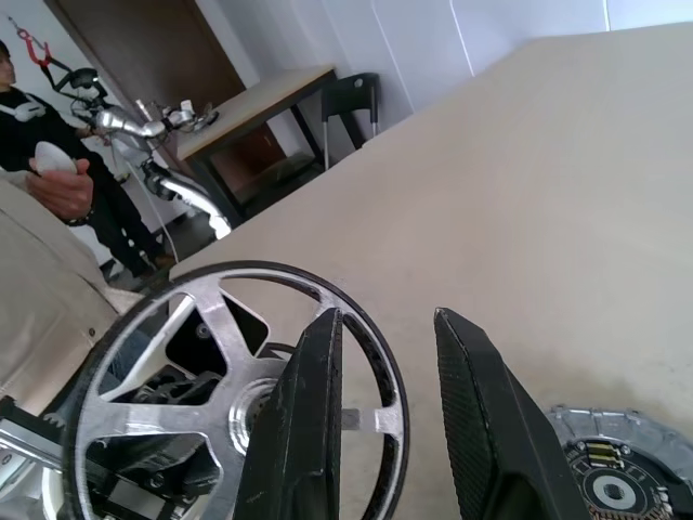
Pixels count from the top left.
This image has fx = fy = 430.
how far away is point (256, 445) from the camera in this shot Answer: 6.6 cm
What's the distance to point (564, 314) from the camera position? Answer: 27.0 cm
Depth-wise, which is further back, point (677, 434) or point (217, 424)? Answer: Point (677, 434)
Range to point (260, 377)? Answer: 10.5 cm
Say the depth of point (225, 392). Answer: 10.2 cm
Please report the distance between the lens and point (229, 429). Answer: 10.1 cm
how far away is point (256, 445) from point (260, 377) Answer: 3.9 cm
